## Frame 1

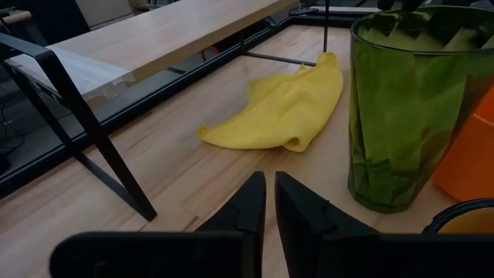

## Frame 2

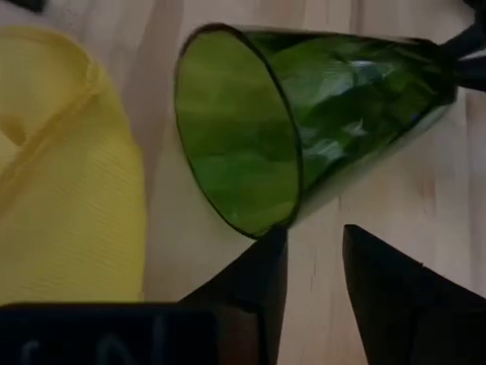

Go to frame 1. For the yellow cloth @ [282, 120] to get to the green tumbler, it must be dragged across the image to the right.
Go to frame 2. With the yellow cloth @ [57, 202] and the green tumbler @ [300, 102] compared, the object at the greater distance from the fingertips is the yellow cloth.
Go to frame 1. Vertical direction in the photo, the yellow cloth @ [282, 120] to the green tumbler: up.
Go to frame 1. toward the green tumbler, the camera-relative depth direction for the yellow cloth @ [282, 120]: closer
